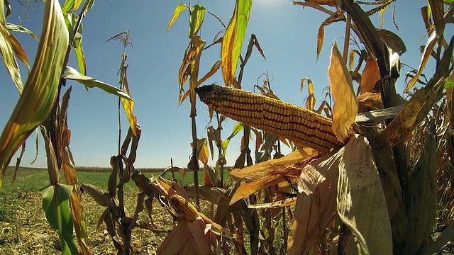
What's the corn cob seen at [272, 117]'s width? around 42 mm
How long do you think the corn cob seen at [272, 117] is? around 203 mm
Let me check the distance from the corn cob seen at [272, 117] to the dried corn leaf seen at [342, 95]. around 91 mm
